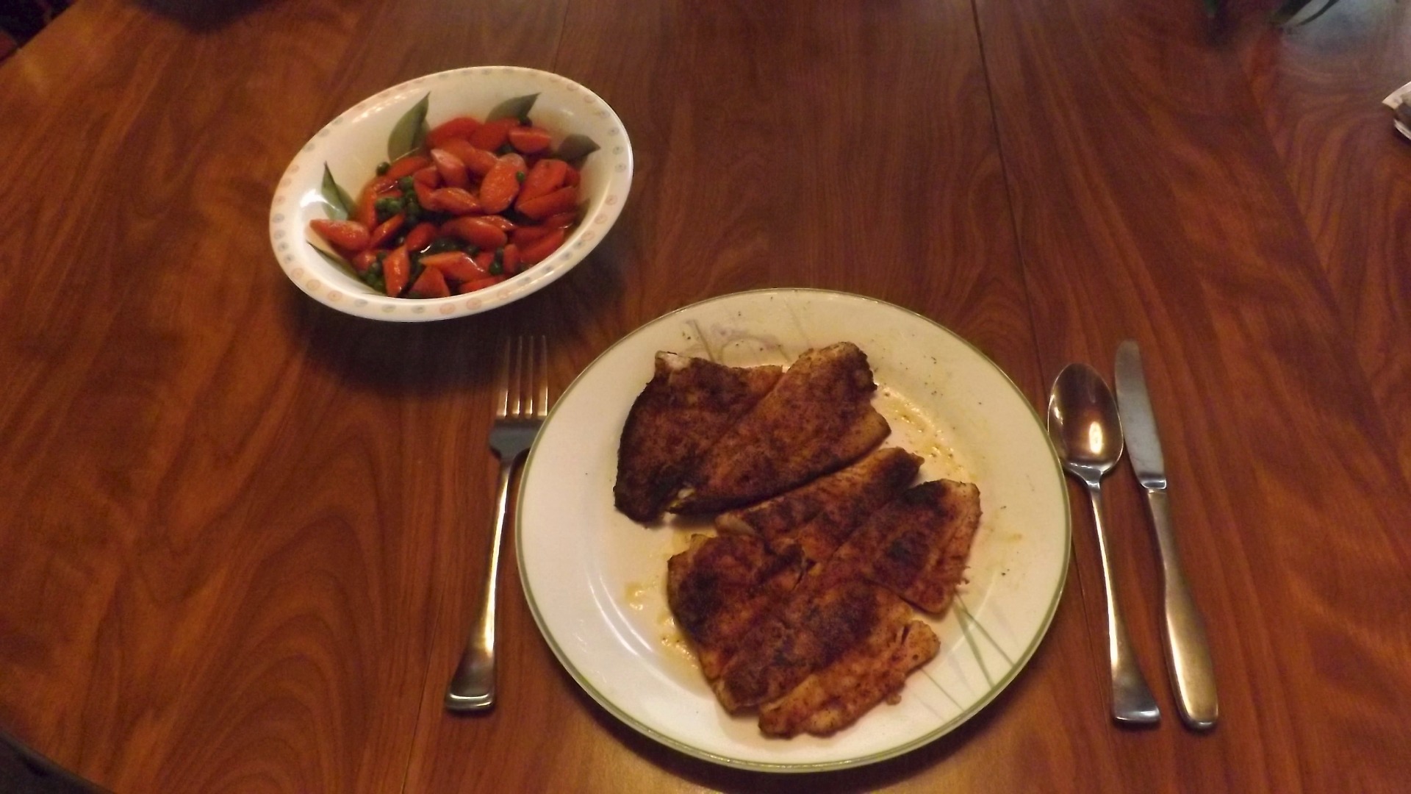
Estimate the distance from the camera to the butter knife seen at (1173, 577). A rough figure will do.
The range from the camera to the butter knife seen at (1173, 577) is 18 inches.
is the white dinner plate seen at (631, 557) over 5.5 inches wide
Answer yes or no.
Yes
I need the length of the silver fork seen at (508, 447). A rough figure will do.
The estimate for the length of the silver fork seen at (508, 447) is 8 inches.
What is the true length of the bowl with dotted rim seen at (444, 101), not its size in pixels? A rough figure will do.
From one end to the other, the bowl with dotted rim seen at (444, 101) is roughly 9 inches.
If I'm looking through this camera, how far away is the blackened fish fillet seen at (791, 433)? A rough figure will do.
The camera sees the blackened fish fillet seen at (791, 433) at a depth of 20 inches.
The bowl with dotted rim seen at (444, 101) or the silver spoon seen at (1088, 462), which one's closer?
In the depth comparison of the silver spoon seen at (1088, 462) and the bowl with dotted rim seen at (444, 101), the closer one is the silver spoon.
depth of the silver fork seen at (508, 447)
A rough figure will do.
The distance between the camera and the silver fork seen at (508, 447) comes out to 20 inches.
